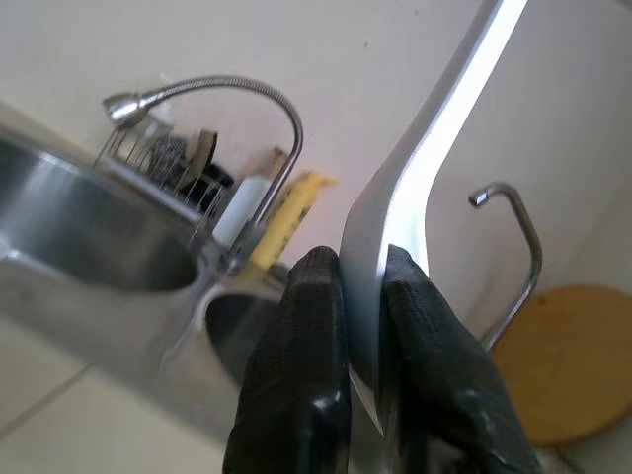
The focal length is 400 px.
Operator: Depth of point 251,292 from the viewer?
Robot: Roughly 56.1 centimeters.
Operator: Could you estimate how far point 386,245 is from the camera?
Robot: The camera is 8.0 centimeters from point 386,245.
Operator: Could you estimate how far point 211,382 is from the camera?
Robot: 30.5 centimeters, roughly.
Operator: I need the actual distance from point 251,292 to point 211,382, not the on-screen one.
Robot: approx 25.8 centimeters
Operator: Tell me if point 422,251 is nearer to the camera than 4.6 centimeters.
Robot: No
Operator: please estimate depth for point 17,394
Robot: Its depth is about 19.1 centimeters.
